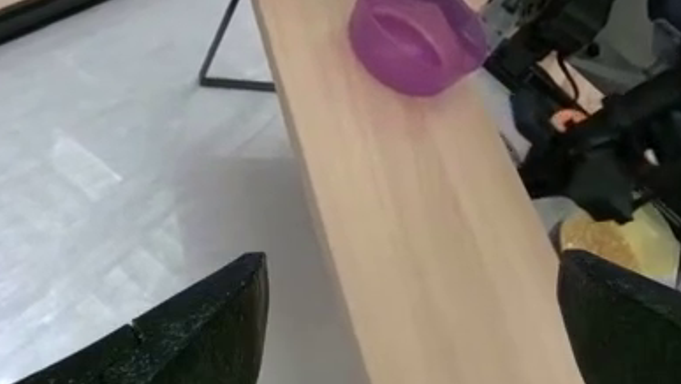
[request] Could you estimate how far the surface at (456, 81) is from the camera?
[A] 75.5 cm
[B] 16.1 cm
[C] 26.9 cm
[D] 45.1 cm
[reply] D
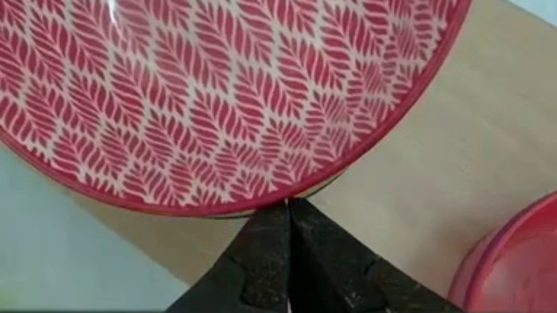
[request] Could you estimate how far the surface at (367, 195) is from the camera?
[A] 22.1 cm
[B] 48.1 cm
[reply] A
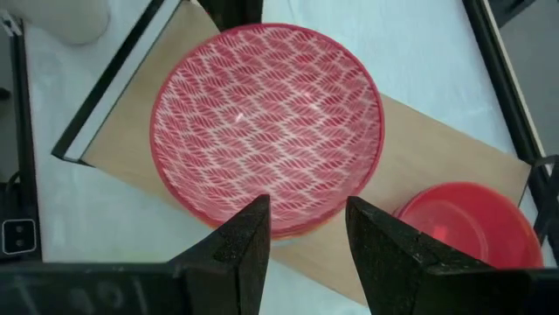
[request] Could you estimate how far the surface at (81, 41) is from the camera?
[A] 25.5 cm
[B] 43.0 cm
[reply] B
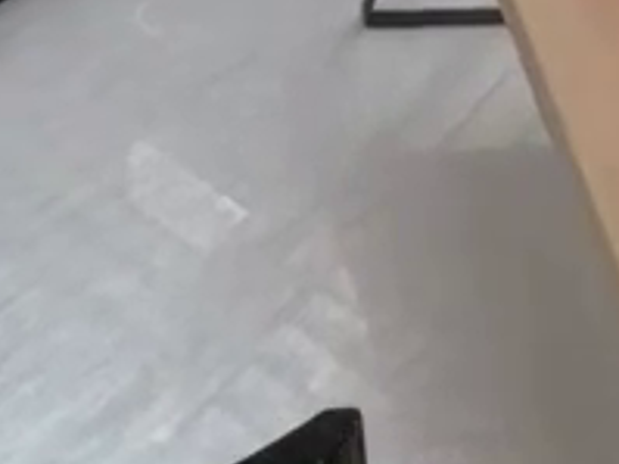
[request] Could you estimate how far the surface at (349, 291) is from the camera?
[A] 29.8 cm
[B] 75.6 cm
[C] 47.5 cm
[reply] C
